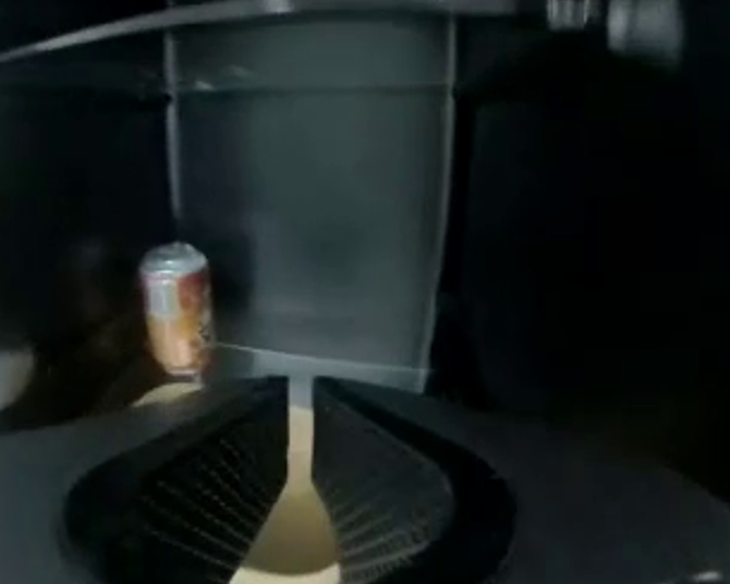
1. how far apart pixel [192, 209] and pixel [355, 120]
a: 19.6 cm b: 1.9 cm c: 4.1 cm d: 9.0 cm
a
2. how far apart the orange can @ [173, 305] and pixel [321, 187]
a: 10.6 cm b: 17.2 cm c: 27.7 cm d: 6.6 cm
b
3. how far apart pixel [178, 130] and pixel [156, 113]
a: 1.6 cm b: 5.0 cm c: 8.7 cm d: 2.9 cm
d
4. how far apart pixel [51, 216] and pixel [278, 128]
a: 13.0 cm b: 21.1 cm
b
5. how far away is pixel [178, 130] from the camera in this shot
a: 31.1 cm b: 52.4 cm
a
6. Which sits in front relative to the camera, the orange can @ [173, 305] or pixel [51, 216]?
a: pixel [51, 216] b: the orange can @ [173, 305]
a
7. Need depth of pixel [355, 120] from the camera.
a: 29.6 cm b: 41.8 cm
a
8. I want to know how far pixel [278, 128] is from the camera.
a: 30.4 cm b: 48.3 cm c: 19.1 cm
a
